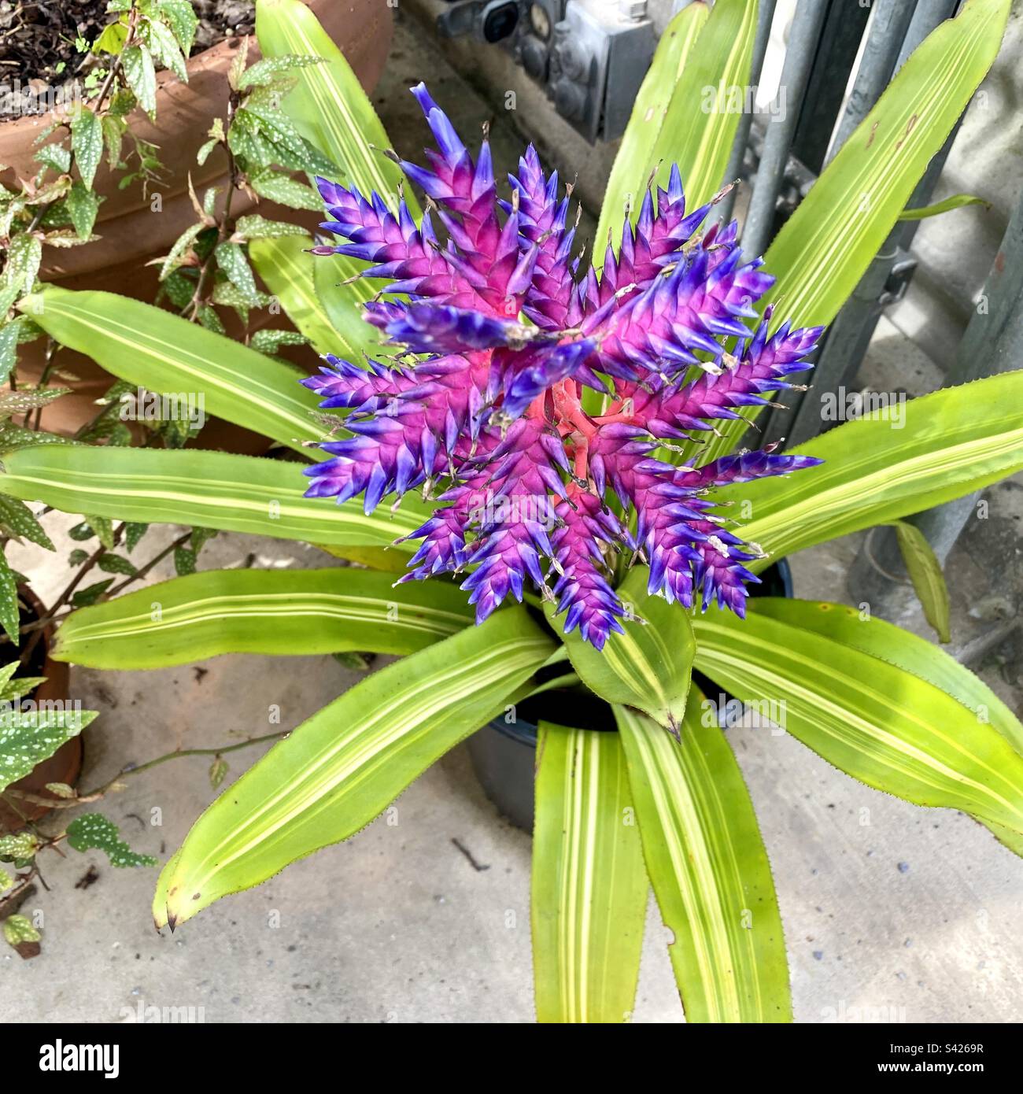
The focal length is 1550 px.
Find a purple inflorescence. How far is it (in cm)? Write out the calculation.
Location: (536, 373)
Endpoints: (326, 181), (742, 614)
Span in the image = √((742 − 326)² + (614 − 181)²) = 600 px
True span ≈ 21.4 cm
Depth = focal length × true span ÷ span in the image = 1550 × 21.4 ÷ 600 = 55.3 cm
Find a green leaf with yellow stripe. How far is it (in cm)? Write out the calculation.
Location: (264, 616)
Endpoints: (57, 633), (467, 606)
Span in the image = √((467 − 57)² + (633 − 606)²) = 411 px
True span ≈ 19.2 cm
Depth = focal length × true span ÷ span in the image = 1550 × 19.2 ÷ 411 = 72.4 cm
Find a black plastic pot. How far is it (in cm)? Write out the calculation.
Location: (566, 709)
Endpoints: (479, 781), (790, 578)
Span in the image = √((790 − 479)² + (781 − 578)²) = 371 px
True span ≈ 20.4 cm
Depth = focal length × true span ÷ span in the image = 1550 × 20.4 ÷ 371 = 85.2 cm
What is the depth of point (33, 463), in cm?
67.2
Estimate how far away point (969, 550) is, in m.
1.02
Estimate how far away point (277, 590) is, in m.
0.73
